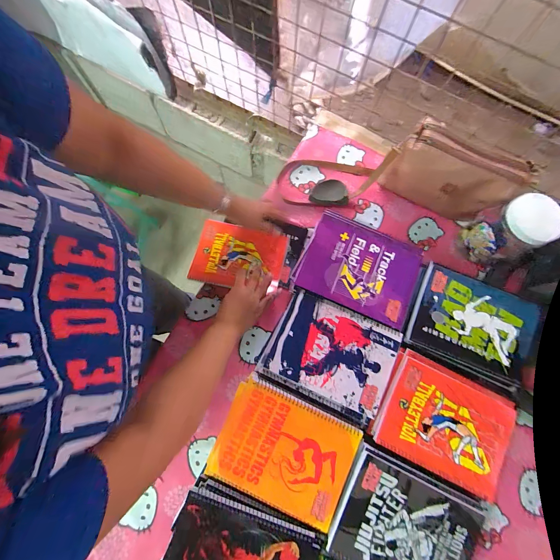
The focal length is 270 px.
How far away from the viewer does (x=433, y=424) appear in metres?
0.436

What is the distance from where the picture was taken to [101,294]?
237mm

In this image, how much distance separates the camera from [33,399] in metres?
0.167

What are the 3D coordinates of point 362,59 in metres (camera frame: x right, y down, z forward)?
(0.174, -0.467, 0.568)

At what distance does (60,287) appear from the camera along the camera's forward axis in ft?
0.682

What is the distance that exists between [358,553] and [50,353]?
492 millimetres

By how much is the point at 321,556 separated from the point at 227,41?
108.1cm

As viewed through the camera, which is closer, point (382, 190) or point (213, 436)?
point (213, 436)

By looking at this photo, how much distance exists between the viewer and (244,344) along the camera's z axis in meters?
0.582

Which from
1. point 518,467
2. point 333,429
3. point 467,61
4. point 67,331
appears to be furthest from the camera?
point 518,467

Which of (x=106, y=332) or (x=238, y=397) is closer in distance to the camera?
(x=106, y=332)

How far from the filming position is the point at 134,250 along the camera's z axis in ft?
0.928

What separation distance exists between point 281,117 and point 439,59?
17.76 inches

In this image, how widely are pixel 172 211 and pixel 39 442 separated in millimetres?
1284

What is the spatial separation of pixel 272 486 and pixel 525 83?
79.7 cm

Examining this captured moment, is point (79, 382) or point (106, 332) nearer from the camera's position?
point (79, 382)

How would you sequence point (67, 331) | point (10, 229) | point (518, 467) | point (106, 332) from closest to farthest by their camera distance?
point (10, 229) → point (67, 331) → point (106, 332) → point (518, 467)

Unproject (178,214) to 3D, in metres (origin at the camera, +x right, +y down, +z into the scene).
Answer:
(-0.501, -0.321, 1.324)

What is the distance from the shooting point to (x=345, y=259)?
1.595 ft

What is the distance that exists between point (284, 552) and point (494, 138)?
854mm

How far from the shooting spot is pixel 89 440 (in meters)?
0.200

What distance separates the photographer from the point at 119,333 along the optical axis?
0.246 m

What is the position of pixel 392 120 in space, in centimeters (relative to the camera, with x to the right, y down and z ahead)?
(27.6, -39.2, 66.1)
